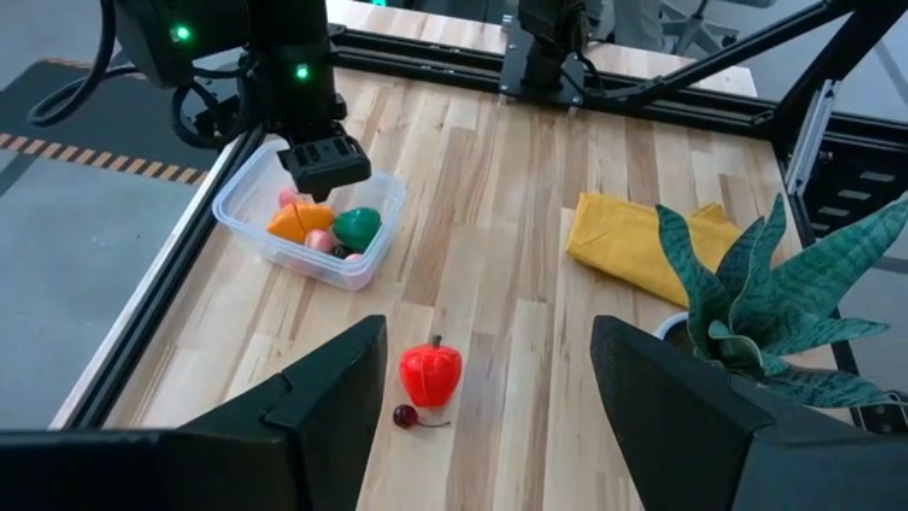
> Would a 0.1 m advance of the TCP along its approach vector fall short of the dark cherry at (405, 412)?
Yes
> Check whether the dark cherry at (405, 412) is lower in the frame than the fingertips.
Yes
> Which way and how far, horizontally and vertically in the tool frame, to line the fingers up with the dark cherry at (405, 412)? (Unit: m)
Left 0.060 m, down 0.225 m
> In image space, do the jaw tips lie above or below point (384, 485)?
Above
